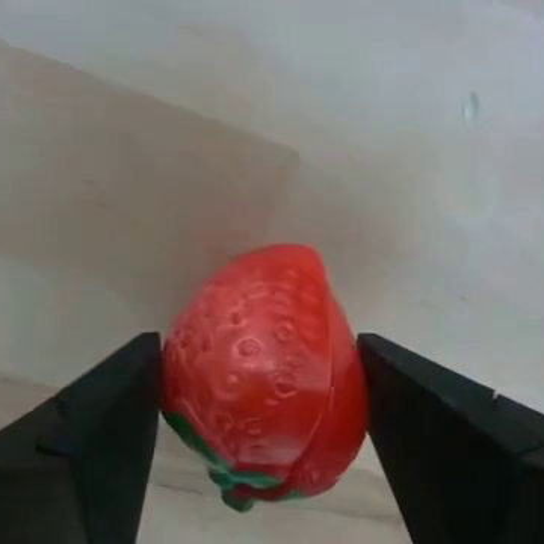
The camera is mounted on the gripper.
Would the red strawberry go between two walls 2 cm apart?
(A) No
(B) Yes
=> A
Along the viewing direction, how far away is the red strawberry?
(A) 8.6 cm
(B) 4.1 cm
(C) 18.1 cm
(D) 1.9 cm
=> A
